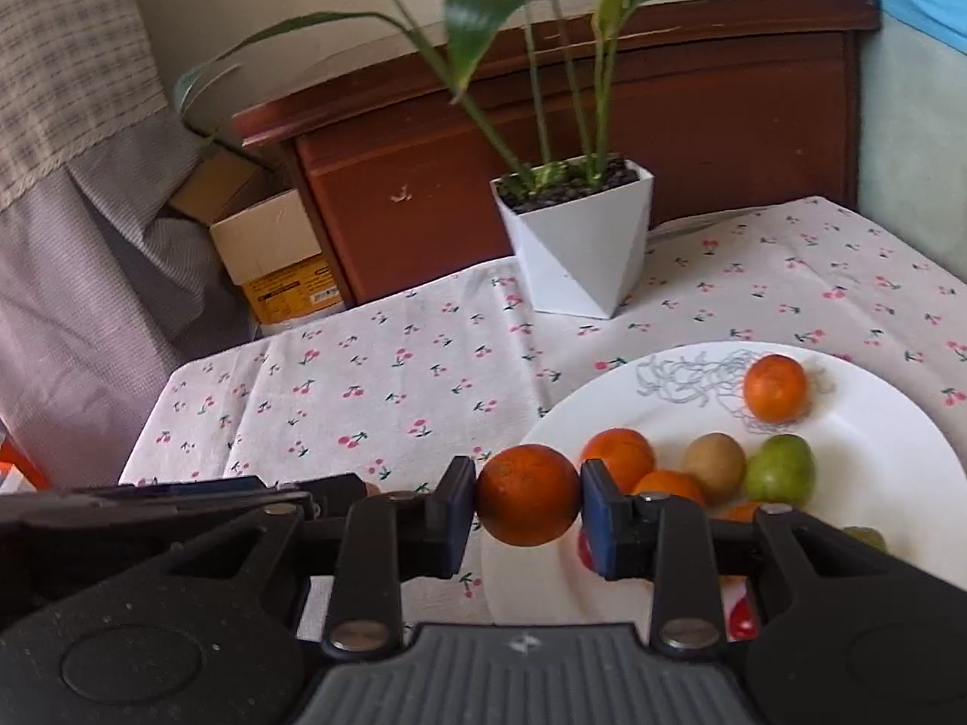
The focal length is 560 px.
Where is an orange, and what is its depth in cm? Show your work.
Pixel: (529, 490)
Endpoints: (528, 444), (528, 546)
Span in pixels = 546 - 444 = 102 px
Real span ≈ 2.5 cm
Distance from the camera = focal length * real span / span in pixels = 560 * 2.5 / 102 = 13.7 cm
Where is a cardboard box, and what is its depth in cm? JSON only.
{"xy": [269, 248], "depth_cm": 50.7}
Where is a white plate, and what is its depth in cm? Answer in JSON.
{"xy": [889, 472], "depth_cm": 19.6}
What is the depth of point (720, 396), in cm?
25.9
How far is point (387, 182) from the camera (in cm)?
37.3
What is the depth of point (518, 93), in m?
0.35
